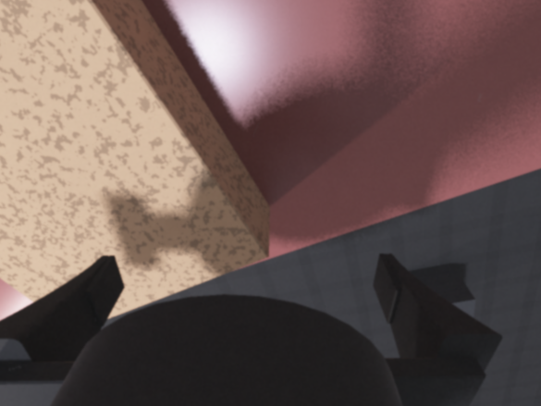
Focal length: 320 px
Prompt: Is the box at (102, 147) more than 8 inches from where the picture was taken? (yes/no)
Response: no

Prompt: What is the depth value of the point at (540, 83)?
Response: 5.9 inches

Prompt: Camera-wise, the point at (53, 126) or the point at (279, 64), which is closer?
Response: the point at (53, 126)

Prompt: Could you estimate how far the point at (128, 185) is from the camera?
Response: 5.2 inches

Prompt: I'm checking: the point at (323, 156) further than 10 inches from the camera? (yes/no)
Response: no

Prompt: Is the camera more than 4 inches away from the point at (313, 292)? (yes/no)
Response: yes

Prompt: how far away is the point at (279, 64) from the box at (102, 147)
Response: 3.3 inches

